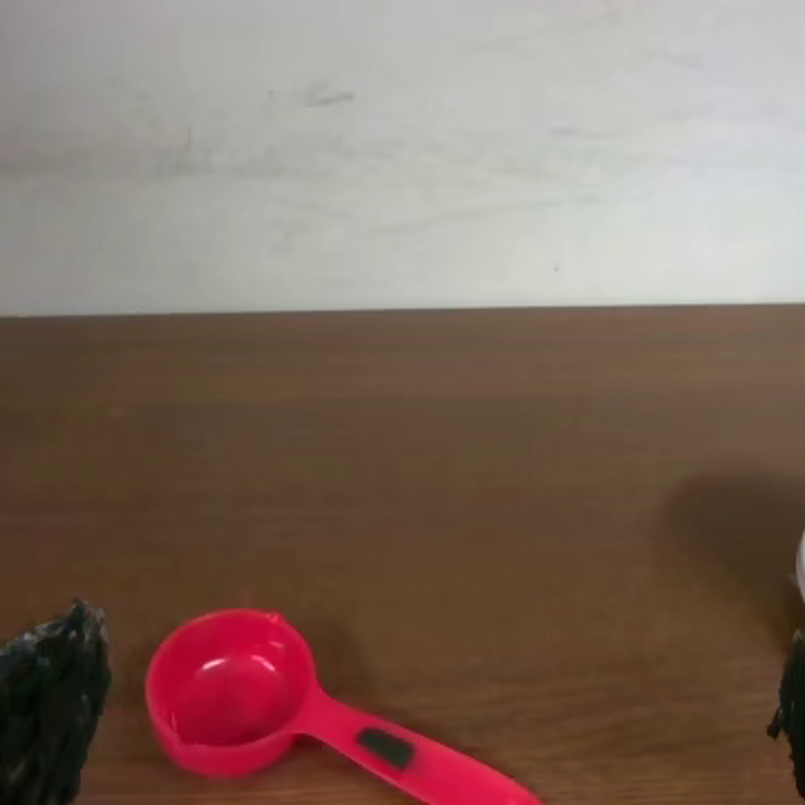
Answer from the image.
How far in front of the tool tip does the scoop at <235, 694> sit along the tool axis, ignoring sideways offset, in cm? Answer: Around 12.8 cm forward.
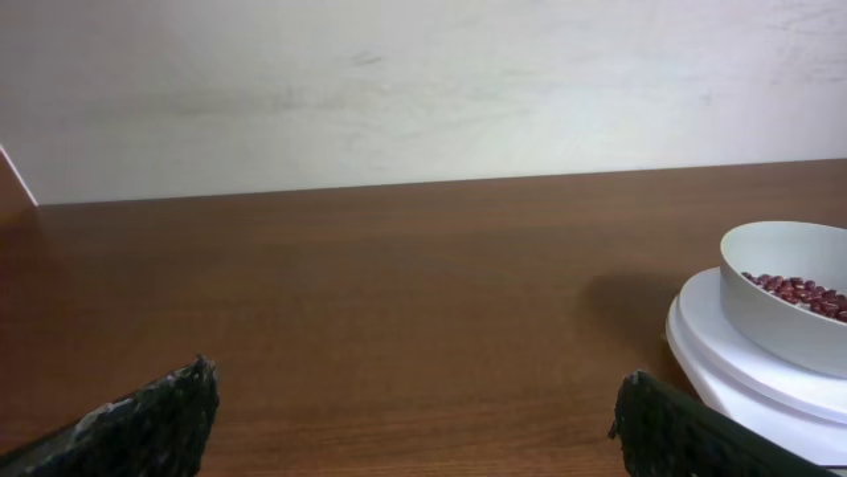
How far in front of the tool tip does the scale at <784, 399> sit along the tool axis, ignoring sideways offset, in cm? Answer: Around 11.0 cm forward.
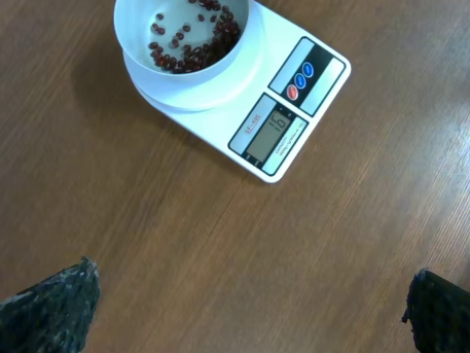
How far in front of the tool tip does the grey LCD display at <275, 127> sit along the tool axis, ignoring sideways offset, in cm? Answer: Around 24.9 cm forward.
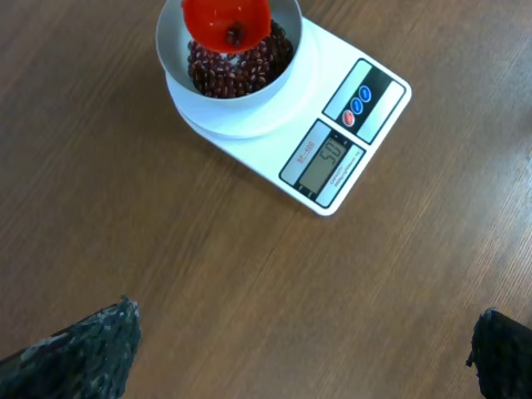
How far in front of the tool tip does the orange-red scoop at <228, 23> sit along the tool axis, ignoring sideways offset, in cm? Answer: Around 22.8 cm forward.
